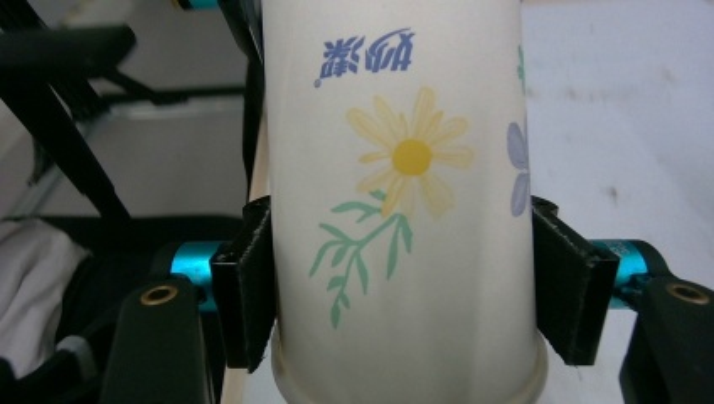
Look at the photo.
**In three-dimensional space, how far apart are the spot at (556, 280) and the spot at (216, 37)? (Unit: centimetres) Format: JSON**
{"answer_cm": 214.6}

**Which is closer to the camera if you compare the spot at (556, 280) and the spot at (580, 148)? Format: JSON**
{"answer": "spot at (556, 280)"}

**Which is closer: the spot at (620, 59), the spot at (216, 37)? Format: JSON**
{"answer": "spot at (620, 59)"}

